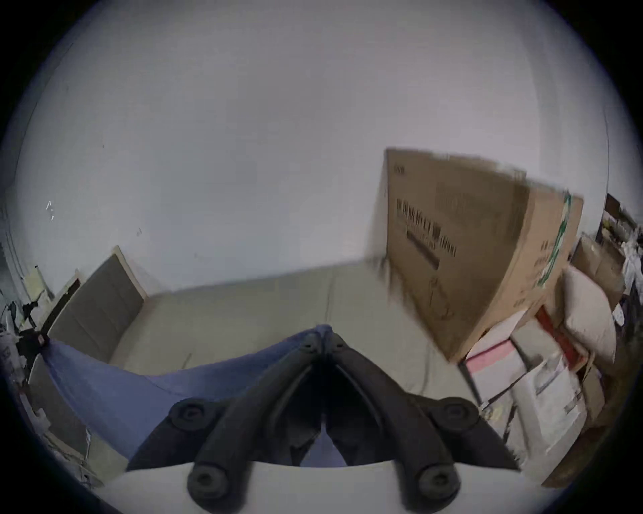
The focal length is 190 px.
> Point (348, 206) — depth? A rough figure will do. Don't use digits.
seventy-eight centimetres
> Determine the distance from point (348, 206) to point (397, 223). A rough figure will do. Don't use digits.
twenty-two centimetres
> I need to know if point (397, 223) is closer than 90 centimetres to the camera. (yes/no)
yes
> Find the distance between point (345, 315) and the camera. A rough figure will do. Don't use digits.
sixty-five centimetres
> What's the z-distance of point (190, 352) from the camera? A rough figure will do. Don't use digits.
fifty-five centimetres
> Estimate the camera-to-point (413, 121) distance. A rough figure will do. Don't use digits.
sixty centimetres
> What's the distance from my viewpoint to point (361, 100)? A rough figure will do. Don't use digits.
fifty-five centimetres
